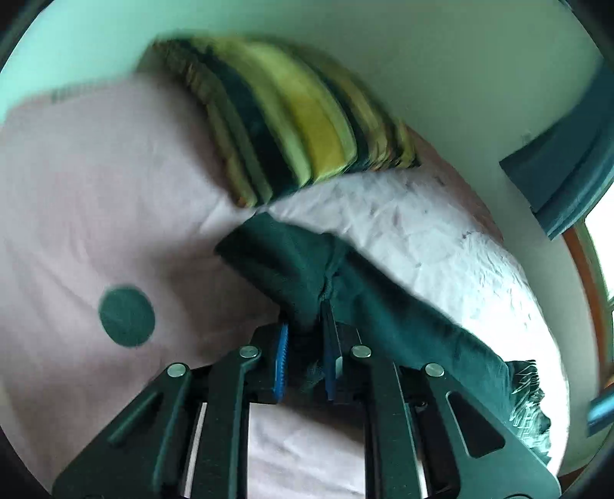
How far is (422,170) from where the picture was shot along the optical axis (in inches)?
17.56

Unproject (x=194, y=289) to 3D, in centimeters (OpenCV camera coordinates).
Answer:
(-7.2, 2.6, 13.8)

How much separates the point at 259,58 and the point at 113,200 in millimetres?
221

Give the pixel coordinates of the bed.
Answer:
(96, 200)

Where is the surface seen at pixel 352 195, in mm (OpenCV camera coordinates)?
(54, -62, 271)

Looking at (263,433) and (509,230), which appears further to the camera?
(509,230)

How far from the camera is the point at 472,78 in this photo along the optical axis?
1.585 ft

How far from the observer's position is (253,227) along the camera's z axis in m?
0.138

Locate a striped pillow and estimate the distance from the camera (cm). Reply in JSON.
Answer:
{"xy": [291, 127], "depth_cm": 20.3}

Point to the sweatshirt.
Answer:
[307,268]

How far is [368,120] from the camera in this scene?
0.907 feet

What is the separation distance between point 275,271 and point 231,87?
0.202 metres

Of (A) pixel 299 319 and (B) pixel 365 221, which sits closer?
(A) pixel 299 319

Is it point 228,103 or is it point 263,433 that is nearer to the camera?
point 263,433

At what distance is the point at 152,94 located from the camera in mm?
208

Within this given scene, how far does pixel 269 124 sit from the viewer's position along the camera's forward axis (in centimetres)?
19.6

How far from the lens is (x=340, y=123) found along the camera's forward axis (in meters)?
0.236

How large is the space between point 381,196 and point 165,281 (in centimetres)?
27.5

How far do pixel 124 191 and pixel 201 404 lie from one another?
0.548 feet

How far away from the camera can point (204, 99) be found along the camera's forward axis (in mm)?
212
